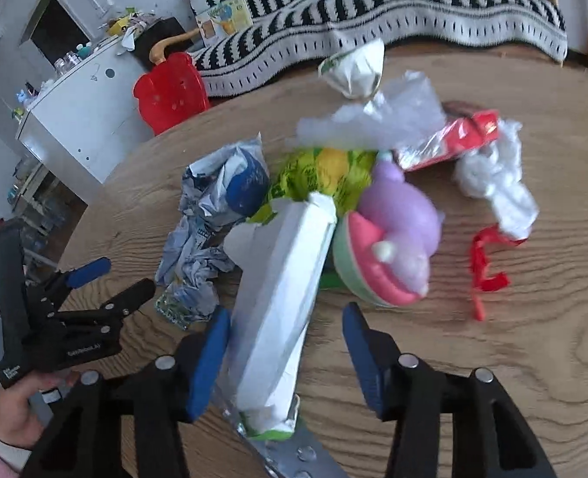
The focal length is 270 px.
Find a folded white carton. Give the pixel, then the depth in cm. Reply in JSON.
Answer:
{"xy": [281, 292], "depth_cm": 10.5}

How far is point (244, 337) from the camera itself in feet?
0.337

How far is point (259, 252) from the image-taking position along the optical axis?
0.128 metres

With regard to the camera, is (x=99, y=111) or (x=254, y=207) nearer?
(x=254, y=207)

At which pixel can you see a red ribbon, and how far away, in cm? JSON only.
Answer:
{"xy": [494, 282], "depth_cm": 11.1}

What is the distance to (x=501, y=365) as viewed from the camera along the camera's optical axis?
0.097 meters

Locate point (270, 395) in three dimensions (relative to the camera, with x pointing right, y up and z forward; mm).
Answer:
(-9, -63, 94)

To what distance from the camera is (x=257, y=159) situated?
0.219 m

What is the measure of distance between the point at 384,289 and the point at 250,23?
1.399 meters

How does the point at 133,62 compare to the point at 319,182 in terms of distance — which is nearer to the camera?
the point at 319,182

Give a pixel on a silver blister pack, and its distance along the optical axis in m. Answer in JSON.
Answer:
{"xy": [297, 466], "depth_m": 0.109}

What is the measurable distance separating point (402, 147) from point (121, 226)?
1.255ft

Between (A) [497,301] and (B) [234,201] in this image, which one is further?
(B) [234,201]

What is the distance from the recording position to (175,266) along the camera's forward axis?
21.3cm

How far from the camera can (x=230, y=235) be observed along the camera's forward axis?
6.78 inches

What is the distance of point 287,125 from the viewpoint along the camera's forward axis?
0.958ft

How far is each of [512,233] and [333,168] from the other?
0.372 feet

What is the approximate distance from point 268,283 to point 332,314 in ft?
0.210

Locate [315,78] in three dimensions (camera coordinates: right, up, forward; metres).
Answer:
(0.033, 0.237, 0.343)

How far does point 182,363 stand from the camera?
0.074 metres
